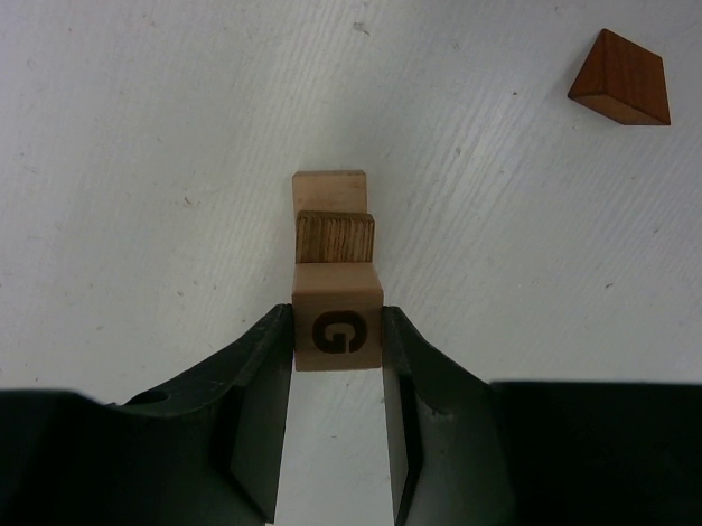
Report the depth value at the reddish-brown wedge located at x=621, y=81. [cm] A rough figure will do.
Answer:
17 centimeters
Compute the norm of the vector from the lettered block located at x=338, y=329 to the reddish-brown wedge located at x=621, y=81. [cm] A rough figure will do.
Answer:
15 centimeters
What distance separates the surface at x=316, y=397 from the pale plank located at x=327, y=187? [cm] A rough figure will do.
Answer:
11 centimeters
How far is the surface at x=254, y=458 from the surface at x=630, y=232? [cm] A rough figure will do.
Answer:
20 centimeters
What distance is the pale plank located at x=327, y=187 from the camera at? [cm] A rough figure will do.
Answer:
18 centimeters
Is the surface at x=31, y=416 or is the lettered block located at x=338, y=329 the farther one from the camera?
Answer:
the lettered block located at x=338, y=329
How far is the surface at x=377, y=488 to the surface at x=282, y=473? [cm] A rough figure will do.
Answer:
5 centimeters
